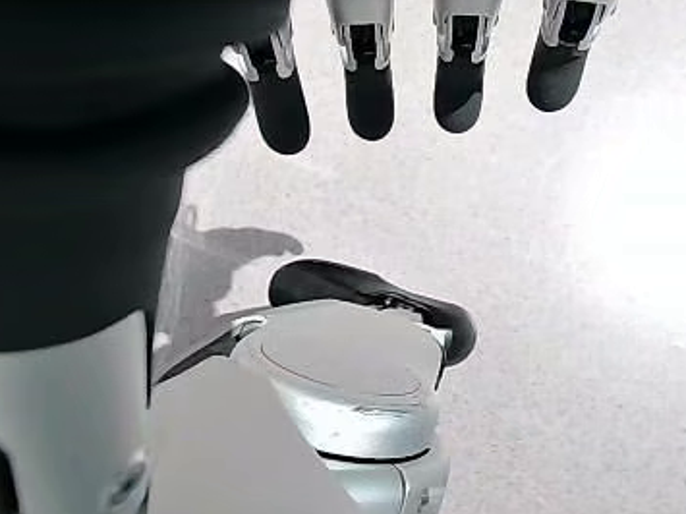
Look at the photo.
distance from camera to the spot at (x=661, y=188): 0.522 metres
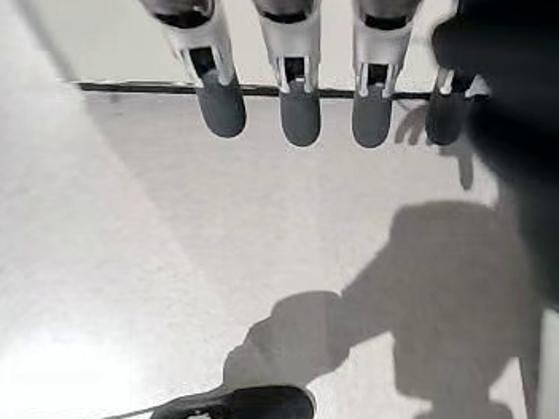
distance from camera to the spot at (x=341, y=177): 0.705 metres
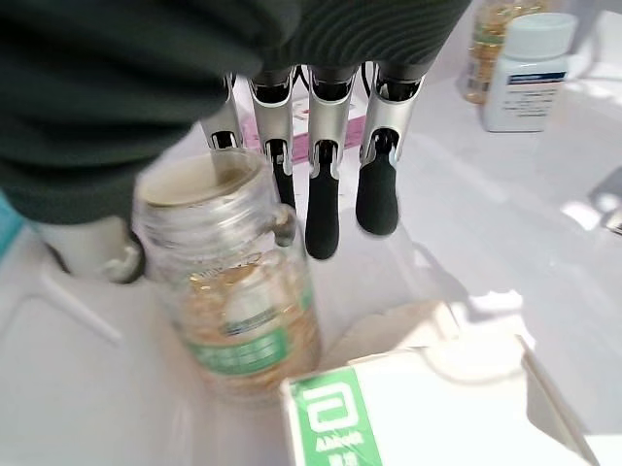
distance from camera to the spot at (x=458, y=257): 0.162 metres
